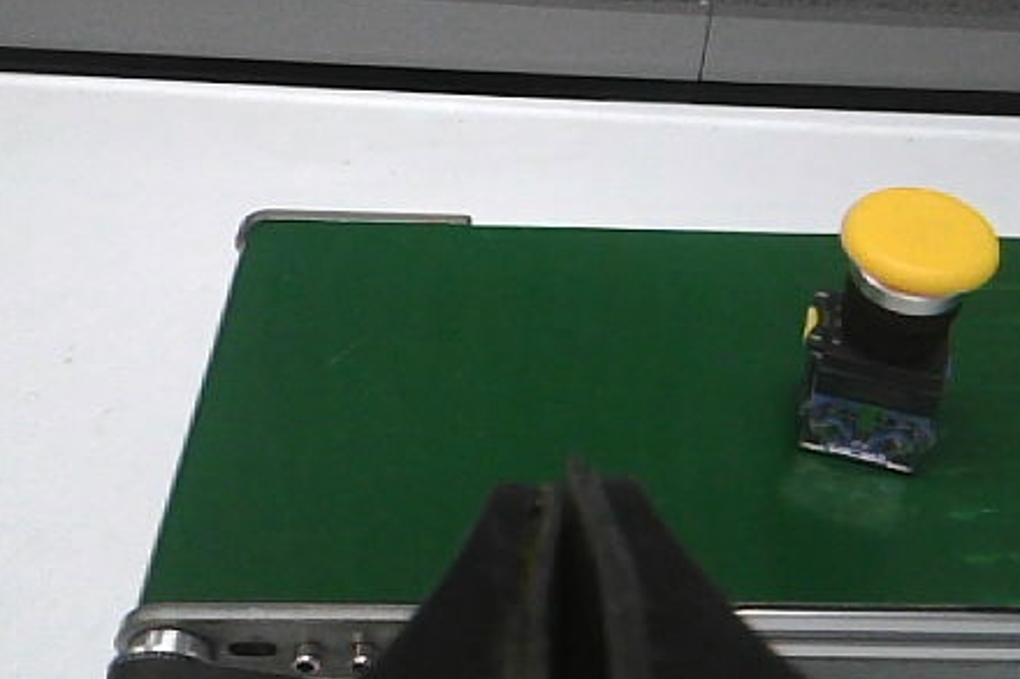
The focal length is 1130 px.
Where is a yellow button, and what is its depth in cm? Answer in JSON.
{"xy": [921, 242], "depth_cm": 28.2}
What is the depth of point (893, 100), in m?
0.583
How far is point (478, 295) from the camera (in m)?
0.371
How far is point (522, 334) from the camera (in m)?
0.359
